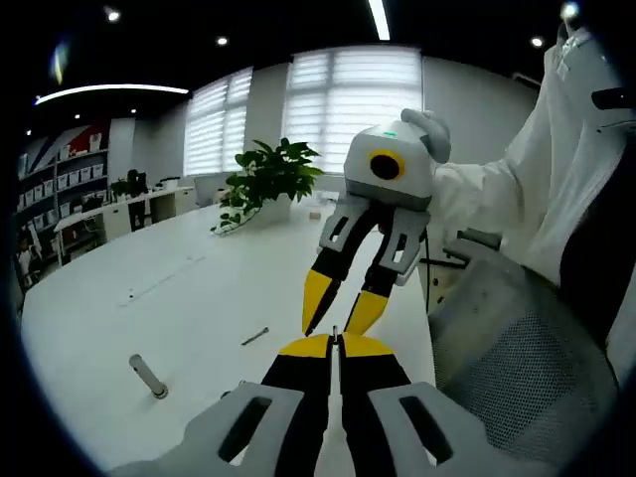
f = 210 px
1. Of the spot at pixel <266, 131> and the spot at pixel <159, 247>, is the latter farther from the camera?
no
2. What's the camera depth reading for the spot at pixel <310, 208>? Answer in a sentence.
From the look of it, the spot at pixel <310, 208> is 47.0 inches from the camera.
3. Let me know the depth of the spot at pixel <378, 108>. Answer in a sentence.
The distance from the camera to the spot at pixel <378, 108> comes out to 79.8 inches.
